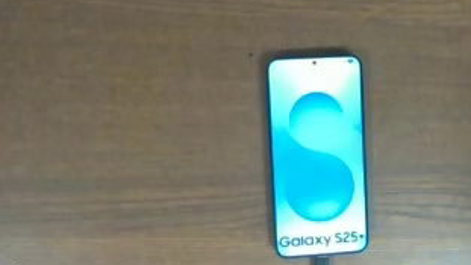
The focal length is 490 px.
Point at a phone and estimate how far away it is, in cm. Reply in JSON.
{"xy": [317, 147], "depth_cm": 38.9}
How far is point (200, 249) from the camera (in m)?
0.392
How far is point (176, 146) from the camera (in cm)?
38.5
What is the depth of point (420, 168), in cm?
40.9
